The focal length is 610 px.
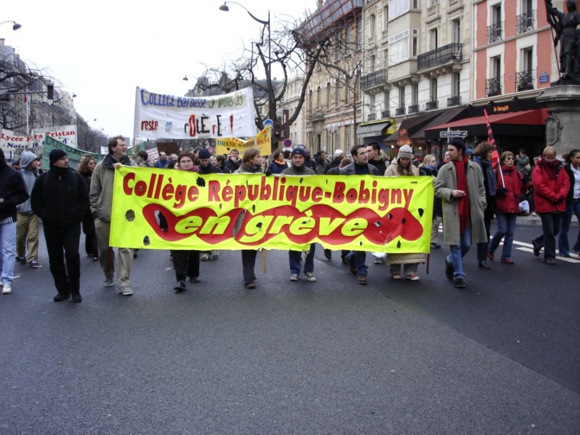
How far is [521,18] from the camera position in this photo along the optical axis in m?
30.1

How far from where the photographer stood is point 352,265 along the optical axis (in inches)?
348

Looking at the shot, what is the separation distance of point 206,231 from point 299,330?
2601 mm

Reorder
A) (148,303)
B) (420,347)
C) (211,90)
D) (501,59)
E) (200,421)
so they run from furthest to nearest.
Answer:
(211,90) > (501,59) > (148,303) > (420,347) > (200,421)

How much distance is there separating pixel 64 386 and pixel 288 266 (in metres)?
5.48

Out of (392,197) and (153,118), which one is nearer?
(392,197)

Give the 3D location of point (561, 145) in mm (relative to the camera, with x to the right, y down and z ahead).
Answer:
(7254, -1937, 16348)

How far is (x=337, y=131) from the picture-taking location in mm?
54752

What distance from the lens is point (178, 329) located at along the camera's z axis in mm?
5906

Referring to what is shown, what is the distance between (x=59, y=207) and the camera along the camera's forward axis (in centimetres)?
712

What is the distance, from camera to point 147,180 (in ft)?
25.7

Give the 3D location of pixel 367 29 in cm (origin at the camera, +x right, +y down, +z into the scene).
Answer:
(591, -1427, 4641)

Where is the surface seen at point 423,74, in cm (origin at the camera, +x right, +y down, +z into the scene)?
(832, -894, 3813)

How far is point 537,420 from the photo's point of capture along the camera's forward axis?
374 centimetres

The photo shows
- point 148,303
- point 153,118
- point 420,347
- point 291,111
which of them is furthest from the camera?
point 291,111

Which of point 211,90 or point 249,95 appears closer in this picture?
point 249,95

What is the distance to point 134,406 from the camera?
4.01 m

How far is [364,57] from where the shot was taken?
4219cm

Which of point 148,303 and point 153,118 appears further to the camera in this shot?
point 153,118

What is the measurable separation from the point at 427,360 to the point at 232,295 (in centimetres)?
309

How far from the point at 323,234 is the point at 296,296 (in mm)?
1122

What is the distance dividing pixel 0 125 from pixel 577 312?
45720 mm

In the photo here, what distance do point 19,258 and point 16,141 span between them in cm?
1987
